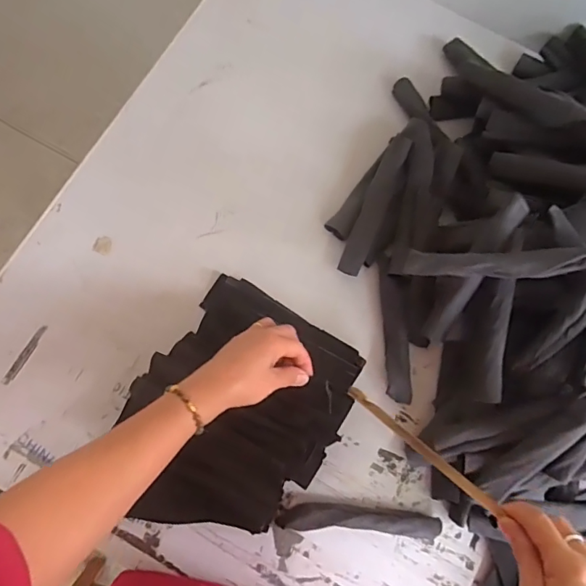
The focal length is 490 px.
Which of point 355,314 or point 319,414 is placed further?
point 355,314

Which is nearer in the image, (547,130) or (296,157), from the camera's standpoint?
(547,130)

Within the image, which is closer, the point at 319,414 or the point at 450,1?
the point at 319,414

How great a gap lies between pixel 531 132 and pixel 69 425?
656mm

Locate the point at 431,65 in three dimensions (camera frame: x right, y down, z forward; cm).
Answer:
(19.9, -32.7, 70.2)

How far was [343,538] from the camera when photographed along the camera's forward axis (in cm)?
57.0

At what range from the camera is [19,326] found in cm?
60.4

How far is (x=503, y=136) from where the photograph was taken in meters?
0.601

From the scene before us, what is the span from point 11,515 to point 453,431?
0.433m

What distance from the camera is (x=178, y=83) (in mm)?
683

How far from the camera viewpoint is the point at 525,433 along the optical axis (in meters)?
0.513

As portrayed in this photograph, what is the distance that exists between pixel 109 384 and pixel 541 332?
1.635 feet

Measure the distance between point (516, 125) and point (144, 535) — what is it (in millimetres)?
653

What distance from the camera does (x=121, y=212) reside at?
25.41 inches

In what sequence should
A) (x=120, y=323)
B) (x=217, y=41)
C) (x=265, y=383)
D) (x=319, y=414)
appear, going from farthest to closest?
(x=217, y=41) > (x=120, y=323) > (x=319, y=414) > (x=265, y=383)

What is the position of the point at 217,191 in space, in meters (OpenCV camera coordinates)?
(-0.101, -0.138, 0.660)

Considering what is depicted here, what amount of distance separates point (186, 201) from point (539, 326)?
0.453 meters

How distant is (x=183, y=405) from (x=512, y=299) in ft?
1.189

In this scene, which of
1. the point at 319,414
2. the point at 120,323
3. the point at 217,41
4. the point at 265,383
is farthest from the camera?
the point at 217,41

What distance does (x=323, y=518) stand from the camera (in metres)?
0.543

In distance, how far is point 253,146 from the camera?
675mm

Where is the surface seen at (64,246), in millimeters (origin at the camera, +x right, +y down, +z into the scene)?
(-294, -59, 630)

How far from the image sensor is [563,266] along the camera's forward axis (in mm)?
470
